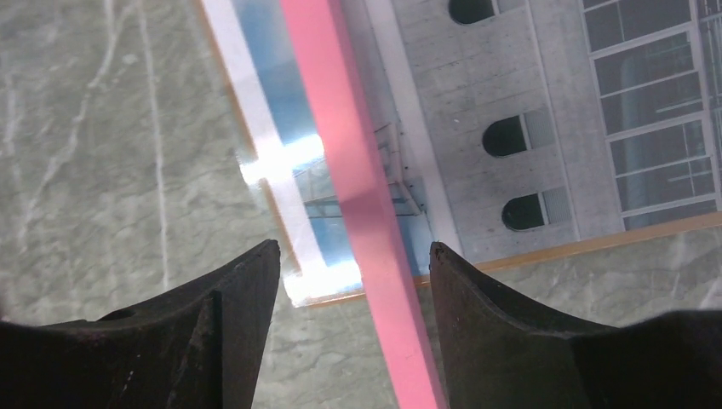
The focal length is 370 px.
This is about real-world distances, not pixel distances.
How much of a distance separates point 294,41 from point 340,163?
54mm

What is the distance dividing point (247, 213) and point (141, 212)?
0.071 metres

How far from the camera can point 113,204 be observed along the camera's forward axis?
0.746ft

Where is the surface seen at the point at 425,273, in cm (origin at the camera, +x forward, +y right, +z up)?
(19.4, 3.0, -3.7)

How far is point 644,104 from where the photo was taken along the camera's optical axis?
0.510 feet

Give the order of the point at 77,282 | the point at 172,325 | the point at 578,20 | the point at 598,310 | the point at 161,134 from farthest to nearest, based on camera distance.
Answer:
the point at 77,282 → the point at 161,134 → the point at 598,310 → the point at 578,20 → the point at 172,325

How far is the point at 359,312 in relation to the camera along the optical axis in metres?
0.213

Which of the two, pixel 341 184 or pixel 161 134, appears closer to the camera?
pixel 341 184

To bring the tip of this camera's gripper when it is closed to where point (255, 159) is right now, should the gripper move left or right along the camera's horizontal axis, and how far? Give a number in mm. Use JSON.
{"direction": "left", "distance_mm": 55}

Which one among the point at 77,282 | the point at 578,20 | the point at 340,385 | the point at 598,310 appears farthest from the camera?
the point at 77,282

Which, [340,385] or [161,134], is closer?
[161,134]

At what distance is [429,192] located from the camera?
0.600 feet

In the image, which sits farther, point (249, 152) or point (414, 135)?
point (249, 152)

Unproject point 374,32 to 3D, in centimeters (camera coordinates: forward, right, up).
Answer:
(16.9, 0.3, 7.8)

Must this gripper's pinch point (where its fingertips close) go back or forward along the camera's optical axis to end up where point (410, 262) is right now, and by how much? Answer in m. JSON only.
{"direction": "forward", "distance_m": 0.045}

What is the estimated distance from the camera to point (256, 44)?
181 mm

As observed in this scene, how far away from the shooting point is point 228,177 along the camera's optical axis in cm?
20.7

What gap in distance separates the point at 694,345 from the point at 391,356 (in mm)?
167

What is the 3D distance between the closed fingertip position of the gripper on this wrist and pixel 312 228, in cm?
5.7

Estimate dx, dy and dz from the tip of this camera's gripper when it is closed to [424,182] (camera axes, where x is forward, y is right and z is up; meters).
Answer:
(0.033, 0.034, 0.029)

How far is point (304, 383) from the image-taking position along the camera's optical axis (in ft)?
0.771

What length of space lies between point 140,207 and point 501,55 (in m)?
0.218

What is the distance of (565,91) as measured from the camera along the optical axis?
160mm

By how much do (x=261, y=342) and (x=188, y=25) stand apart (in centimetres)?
16.2

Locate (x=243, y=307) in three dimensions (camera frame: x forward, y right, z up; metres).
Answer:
(0.106, -0.036, -0.030)

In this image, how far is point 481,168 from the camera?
175 mm
